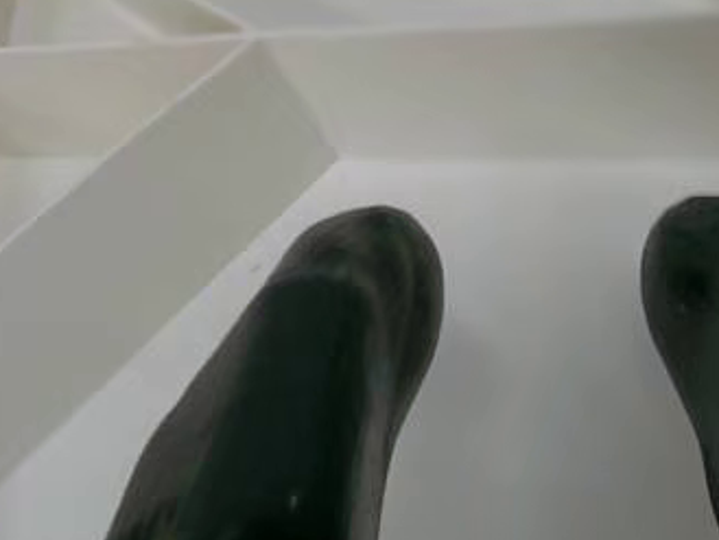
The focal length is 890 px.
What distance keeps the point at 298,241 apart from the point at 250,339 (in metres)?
0.021

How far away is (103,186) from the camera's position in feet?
0.447

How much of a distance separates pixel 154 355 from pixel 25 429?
0.022 metres

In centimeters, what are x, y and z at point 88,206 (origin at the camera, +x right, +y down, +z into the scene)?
(-3.9, -1.0, 13.6)

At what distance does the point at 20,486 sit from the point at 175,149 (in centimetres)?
5.7

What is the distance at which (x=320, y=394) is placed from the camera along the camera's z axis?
67mm

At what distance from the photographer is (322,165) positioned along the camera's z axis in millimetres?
155

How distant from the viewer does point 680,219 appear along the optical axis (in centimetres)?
8.8

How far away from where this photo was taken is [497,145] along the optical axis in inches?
5.30

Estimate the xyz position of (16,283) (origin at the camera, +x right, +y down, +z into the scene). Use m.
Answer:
(-0.049, 0.002, 0.136)

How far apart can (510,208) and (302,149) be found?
40 mm

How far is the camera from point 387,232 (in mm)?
88

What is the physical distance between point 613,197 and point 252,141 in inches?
2.28

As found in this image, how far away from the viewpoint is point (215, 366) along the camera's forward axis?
0.240 ft

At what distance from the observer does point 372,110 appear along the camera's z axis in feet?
0.456

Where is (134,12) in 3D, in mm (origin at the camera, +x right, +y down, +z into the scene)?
(-47, -54, 190)

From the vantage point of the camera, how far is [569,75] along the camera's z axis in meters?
0.119
